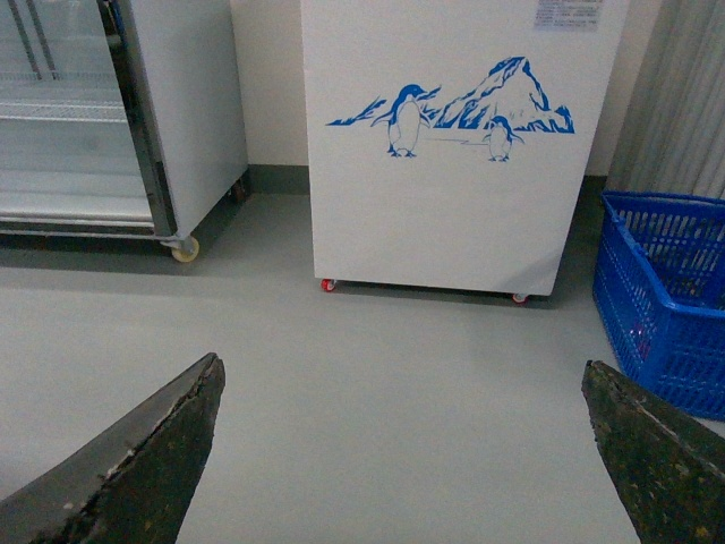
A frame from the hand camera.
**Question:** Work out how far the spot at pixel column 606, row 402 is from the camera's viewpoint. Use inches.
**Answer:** approx. 3.6 in

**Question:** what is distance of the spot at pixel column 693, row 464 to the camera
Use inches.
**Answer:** approx. 2.7 in

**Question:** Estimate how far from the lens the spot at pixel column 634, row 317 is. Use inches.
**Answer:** approx. 29.3 in

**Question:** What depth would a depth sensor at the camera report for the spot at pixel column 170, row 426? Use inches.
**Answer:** approx. 3.0 in

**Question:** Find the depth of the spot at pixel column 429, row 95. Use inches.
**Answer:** approx. 29.7 in

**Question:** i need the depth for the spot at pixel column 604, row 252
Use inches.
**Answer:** approx. 34.1 in

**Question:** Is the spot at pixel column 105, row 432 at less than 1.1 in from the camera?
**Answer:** no

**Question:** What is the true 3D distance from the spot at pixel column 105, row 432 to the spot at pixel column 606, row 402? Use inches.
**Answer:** approx. 3.6 in

